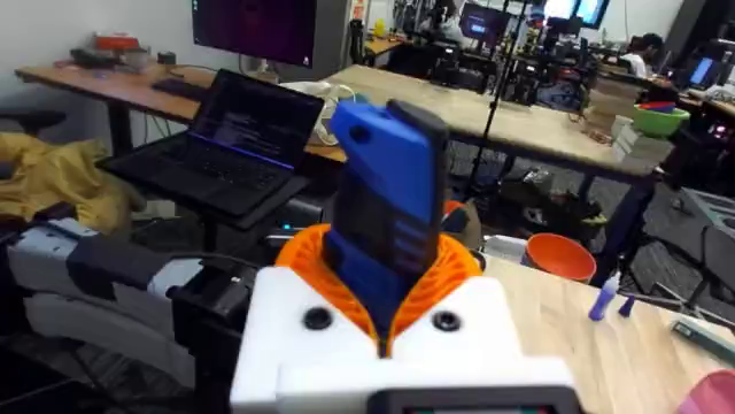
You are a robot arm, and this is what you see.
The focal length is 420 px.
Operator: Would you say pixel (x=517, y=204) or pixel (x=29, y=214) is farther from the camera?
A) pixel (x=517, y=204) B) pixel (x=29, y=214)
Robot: A
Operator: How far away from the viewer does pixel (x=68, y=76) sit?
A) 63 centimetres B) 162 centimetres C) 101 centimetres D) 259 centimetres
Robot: B
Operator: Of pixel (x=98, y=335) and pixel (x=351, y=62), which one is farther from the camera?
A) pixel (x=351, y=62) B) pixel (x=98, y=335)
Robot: A
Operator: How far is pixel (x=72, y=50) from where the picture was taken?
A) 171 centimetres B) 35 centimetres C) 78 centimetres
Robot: A
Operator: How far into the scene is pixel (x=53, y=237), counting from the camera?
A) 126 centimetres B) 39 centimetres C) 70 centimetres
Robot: B
